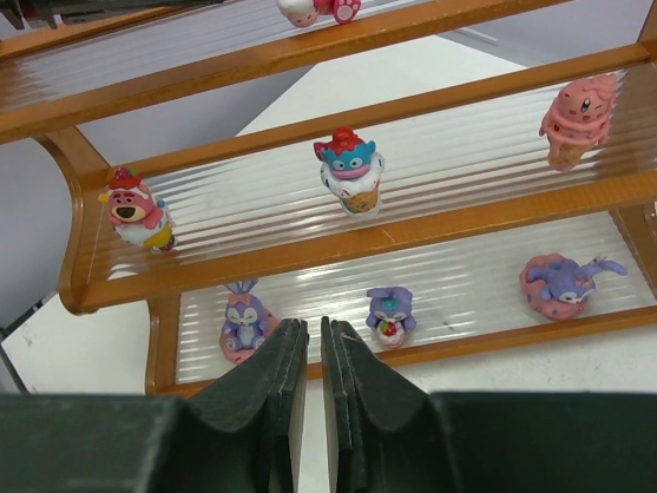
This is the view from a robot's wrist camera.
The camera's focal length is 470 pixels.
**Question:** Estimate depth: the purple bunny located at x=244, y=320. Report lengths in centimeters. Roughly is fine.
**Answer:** 44 centimeters

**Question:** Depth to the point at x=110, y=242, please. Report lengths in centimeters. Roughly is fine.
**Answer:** 37 centimeters

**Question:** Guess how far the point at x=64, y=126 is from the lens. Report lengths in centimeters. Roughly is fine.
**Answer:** 26 centimeters

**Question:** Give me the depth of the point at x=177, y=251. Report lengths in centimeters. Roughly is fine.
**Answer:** 36 centimeters

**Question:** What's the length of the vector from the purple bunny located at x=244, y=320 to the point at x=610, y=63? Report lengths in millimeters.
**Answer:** 377 millimeters

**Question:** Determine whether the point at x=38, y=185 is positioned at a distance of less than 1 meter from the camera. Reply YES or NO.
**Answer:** YES

